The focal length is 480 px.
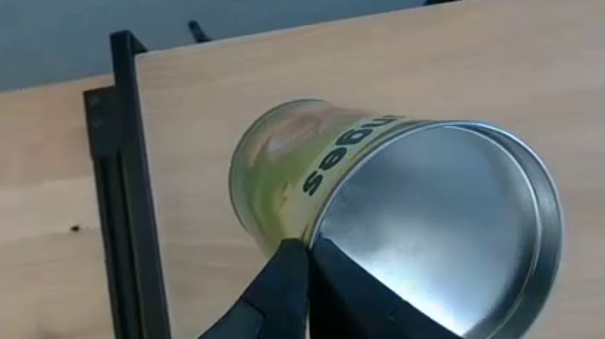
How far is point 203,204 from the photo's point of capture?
0.275 meters

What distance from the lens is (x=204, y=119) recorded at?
0.279m

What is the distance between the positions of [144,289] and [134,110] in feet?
0.323

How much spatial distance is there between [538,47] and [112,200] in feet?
1.101

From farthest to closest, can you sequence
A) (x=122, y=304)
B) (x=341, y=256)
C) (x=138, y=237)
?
(x=122, y=304) → (x=138, y=237) → (x=341, y=256)

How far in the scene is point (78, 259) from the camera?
0.404m

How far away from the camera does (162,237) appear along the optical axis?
0.272 metres

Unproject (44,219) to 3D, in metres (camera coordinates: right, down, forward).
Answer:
(-0.234, 0.045, 0.408)

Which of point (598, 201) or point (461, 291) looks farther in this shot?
point (598, 201)

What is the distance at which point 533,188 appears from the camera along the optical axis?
0.140m

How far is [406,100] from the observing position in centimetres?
28.4

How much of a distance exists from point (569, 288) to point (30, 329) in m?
0.419

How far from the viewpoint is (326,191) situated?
0.354 ft

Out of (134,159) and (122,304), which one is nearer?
(134,159)

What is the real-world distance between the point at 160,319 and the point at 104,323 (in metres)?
0.175

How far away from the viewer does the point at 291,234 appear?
11.3cm

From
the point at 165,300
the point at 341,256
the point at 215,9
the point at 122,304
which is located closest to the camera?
the point at 341,256

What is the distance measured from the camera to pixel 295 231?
0.111m

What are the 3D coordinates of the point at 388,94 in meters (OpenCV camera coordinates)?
(0.049, -0.044, 0.284)

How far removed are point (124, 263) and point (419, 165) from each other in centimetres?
33.0

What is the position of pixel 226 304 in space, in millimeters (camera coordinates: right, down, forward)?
(-44, 78, 270)

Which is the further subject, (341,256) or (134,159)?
(134,159)

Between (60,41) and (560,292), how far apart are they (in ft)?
4.397
